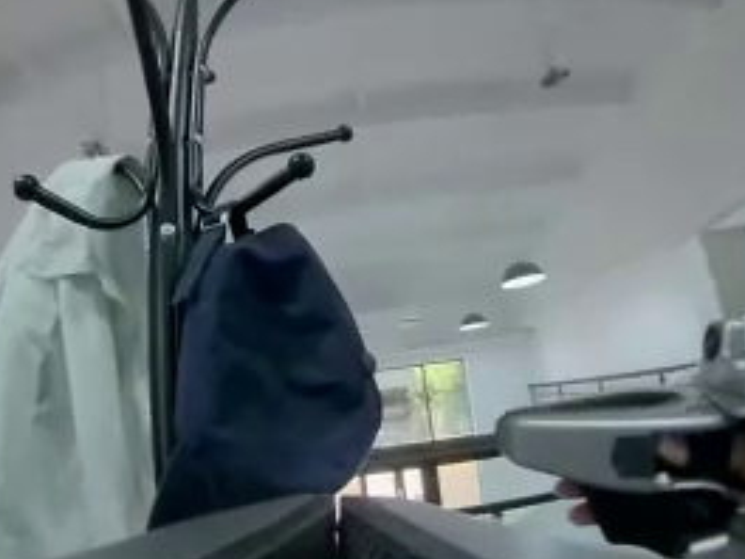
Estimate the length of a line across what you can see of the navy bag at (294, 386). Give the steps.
True span ≈ 13.3 cm
Opposite edges: (179, 369), (380, 399)
Apparent span = sqrt((380 - 179)^2 + (399 - 369)^2) = 203 px
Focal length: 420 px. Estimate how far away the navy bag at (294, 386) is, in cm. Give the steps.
Distance = focal length * true span / apparent span = 420 * 13.3 / 203 = 27.5 cm
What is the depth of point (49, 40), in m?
2.346
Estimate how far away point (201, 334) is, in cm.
25.9
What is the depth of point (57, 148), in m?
3.333
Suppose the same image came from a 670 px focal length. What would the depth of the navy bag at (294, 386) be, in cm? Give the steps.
Distance = focal length * true span / apparent span = 670 * 13.3 / 203 = 43.9 cm
